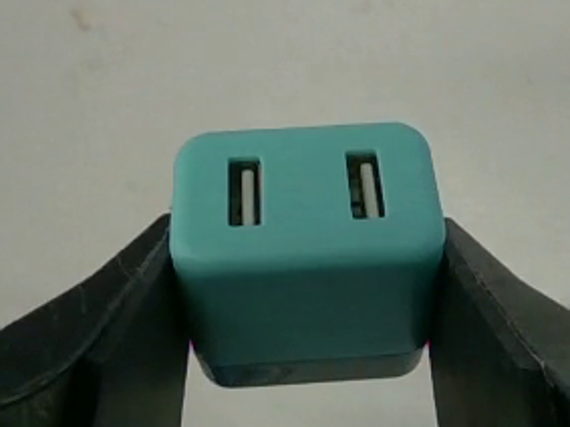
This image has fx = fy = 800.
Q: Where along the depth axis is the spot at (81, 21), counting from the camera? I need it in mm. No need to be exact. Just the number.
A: 519
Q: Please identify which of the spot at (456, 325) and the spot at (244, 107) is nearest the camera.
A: spot at (456, 325)
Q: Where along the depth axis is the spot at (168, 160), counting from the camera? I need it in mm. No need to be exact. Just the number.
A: 465
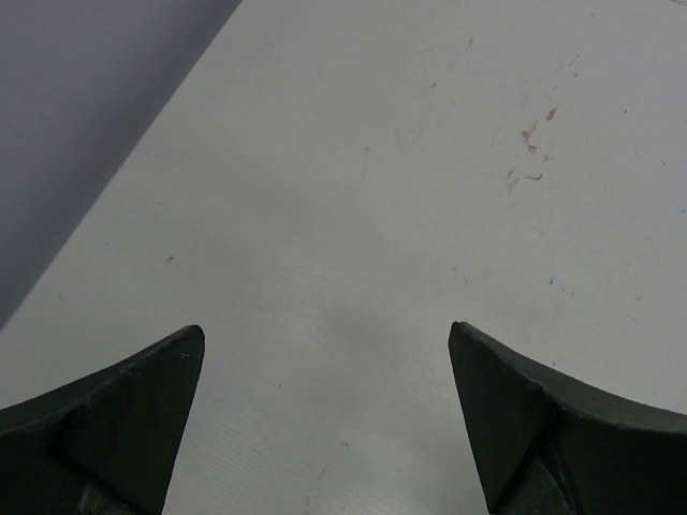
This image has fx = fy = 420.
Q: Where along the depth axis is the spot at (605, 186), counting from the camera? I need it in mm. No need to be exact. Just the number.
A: 352
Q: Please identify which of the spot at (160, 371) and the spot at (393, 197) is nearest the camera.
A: spot at (160, 371)
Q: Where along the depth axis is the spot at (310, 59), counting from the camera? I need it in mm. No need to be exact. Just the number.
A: 381
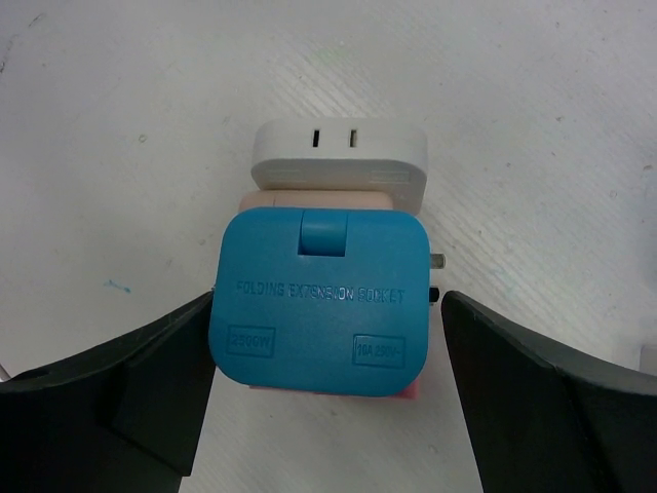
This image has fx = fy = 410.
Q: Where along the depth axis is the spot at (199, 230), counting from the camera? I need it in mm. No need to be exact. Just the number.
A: 207
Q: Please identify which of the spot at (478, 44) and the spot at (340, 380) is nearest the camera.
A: spot at (340, 380)
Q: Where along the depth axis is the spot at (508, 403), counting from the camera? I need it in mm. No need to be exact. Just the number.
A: 93
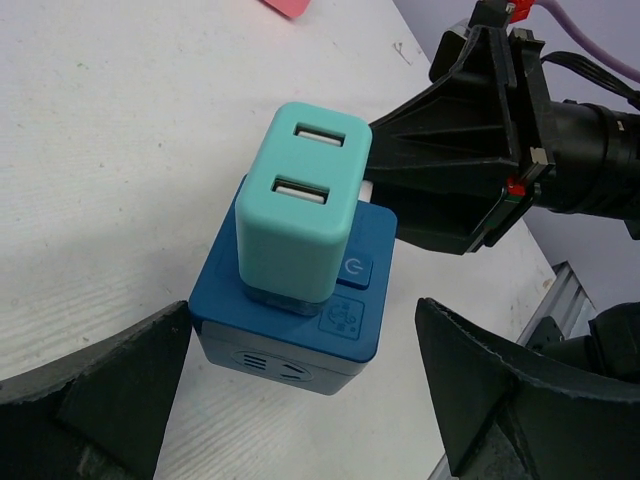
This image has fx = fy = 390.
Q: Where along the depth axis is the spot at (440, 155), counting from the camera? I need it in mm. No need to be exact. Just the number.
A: 173
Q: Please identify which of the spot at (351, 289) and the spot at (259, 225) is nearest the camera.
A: spot at (259, 225)
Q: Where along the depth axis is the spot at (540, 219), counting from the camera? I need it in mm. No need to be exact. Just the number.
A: 687
